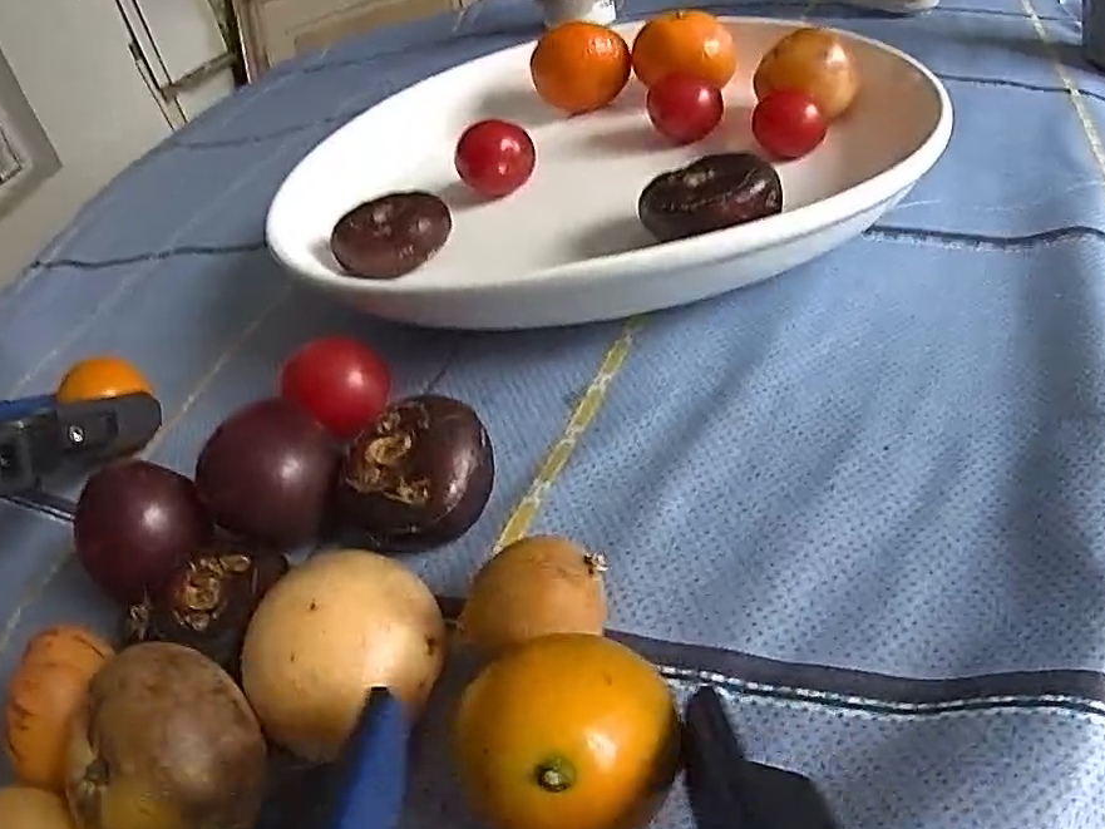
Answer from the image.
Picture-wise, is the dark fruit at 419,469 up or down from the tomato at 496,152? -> down
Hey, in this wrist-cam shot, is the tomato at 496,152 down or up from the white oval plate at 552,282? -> up
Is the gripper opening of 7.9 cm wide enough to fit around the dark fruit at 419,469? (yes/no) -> yes
